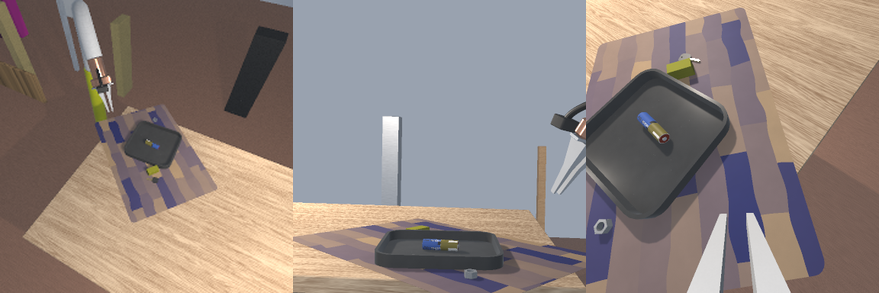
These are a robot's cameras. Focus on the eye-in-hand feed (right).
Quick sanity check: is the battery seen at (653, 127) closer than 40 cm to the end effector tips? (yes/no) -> Yes.
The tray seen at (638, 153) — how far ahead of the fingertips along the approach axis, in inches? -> 7.1 in.
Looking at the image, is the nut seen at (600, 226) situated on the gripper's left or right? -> Left.
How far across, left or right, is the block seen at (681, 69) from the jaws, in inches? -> Left by 4.2 in.
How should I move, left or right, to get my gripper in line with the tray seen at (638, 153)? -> Left.
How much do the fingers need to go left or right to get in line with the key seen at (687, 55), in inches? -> Left by 4.1 in.
